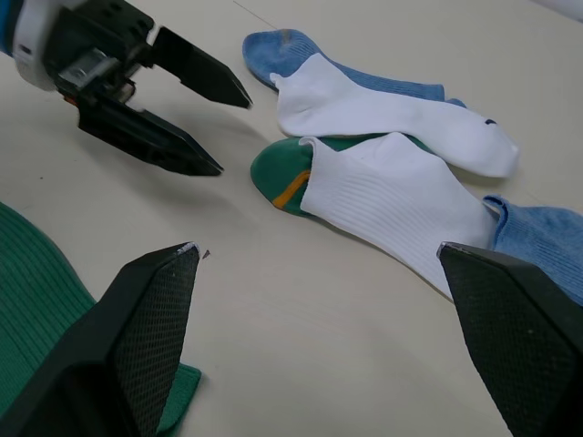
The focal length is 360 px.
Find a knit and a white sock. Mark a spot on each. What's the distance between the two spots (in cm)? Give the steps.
Knit: pixel (541, 236), depth: about 22.3 cm
White sock: pixel (321, 104), depth: about 29.1 cm
Offset across the image: about 17.0 cm
Depth offset = 29.1 - 22.3 = 6.8 cm
Total distance = sqrt(offset across the image^2 + depth offset^2) = sqrt(17.0^2 + 6.8^2) = 18.3 cm
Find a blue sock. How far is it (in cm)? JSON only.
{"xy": [278, 52], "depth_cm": 32.4}
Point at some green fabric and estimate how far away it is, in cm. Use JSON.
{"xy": [43, 295], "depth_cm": 18.0}
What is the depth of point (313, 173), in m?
0.232
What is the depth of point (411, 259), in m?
0.218
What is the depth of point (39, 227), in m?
0.208
